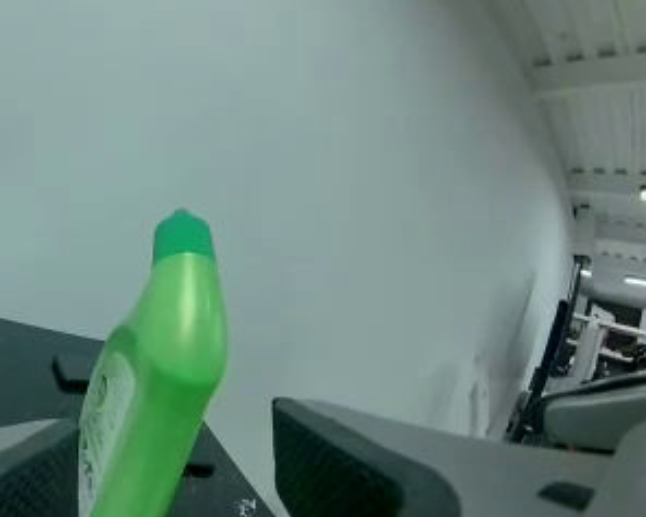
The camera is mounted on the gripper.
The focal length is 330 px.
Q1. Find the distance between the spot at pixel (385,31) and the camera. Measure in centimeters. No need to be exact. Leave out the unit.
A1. 92

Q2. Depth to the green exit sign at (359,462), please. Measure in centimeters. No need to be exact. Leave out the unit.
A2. Can't see any green exit sign.

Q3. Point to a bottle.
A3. (140,417)

